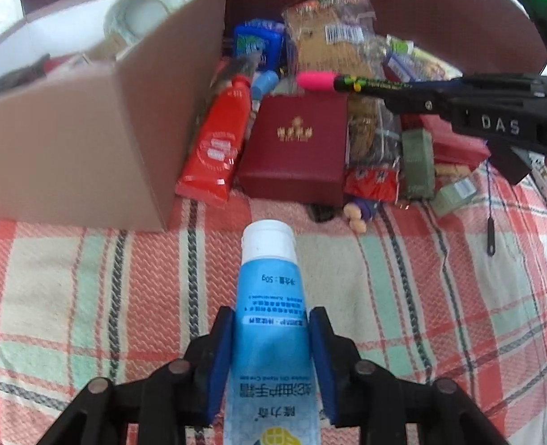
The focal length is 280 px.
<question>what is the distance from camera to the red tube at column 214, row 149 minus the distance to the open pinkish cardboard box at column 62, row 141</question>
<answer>How much farther the red tube at column 214, row 149 is than the open pinkish cardboard box at column 62, row 141 from the camera: 10.1 cm.</answer>
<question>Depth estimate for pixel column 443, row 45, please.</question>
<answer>The camera sees pixel column 443, row 45 at a depth of 28.9 cm.</answer>
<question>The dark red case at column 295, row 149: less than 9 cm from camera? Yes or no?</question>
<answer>No.</answer>
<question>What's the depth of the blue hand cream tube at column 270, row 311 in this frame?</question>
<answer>The scene depth at the blue hand cream tube at column 270, row 311 is 11.0 cm.</answer>
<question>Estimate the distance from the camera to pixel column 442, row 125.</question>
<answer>The estimated depth of pixel column 442, row 125 from the camera is 23.2 cm.</answer>
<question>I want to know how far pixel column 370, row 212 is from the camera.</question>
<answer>The photo places pixel column 370, row 212 at a depth of 19.9 cm.</answer>
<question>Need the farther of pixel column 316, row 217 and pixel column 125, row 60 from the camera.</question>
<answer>Of the pair pixel column 316, row 217 and pixel column 125, row 60, the one farther out is pixel column 316, row 217.</answer>
